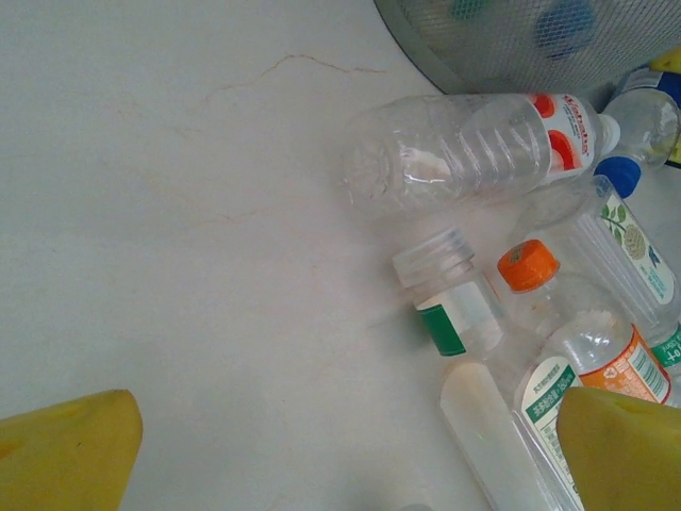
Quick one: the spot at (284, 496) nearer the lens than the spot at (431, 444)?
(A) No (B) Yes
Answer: B
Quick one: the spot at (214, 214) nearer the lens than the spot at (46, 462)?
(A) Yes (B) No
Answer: B
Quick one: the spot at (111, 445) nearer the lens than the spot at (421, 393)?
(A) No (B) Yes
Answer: B
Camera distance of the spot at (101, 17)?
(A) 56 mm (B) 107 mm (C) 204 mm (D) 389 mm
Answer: C
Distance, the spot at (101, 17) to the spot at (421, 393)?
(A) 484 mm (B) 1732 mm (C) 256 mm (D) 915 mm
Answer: C
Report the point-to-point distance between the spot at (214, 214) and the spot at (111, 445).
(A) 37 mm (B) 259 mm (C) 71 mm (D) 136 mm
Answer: D
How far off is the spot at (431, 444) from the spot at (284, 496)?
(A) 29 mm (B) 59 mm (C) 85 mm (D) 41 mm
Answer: C
